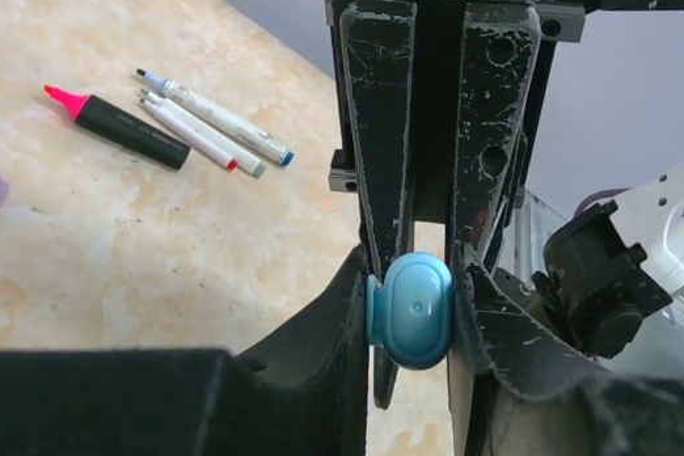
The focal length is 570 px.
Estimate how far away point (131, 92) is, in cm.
43.5
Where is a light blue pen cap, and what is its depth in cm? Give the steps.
Position in the image: (410, 300)
Endpoints: (409, 253), (409, 367)
Span in the image = 367 − 253 = 114 px
Real span ≈ 2.2 cm
Depth = focal length × real span / span in the image = 570 × 2.2 / 114 = 11.0 cm
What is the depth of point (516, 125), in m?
0.170
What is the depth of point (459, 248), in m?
0.137
